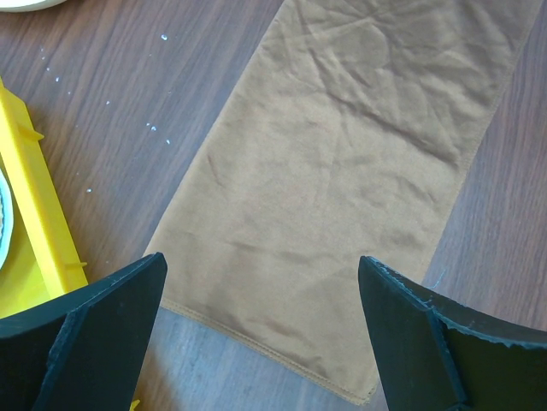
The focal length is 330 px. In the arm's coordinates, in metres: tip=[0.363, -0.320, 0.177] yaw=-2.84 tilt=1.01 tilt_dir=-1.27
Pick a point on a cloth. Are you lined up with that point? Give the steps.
Cloth: pixel (333, 158)
Spot straight below the gripper: (268, 263)
Offset right in the picture ≈ 0.062 m
Offset up in the picture ≈ 0.099 m
Picture right, in the arm's axes = (cos(yaw), sin(yaw)) = (cos(-2.84), sin(-2.84)) = (-0.955, -0.297)
Picture up, in the arm's axes = (-sin(yaw), cos(yaw)) = (0.297, -0.955)
Move = offset right × picture right + offset up × picture up = 0.062 × (-0.955, -0.297) + 0.099 × (0.297, -0.955) = (-0.030, -0.113) m
Target = tip + move = (0.363, -0.320) + (-0.030, -0.113) = (0.333, -0.433) m
Length of the move = √((-0.030)² + (-0.113)²) = 0.117 m
Lined up (within 0.02 m)? 0.117 ≥ 0.02, so no
